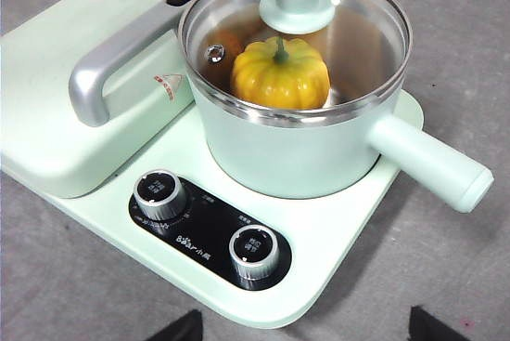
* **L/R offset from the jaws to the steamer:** left: 1.1 centimeters
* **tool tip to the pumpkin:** 24.7 centimeters
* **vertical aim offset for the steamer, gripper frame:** up: 1.8 centimeters
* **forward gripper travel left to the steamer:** 16.8 centimeters
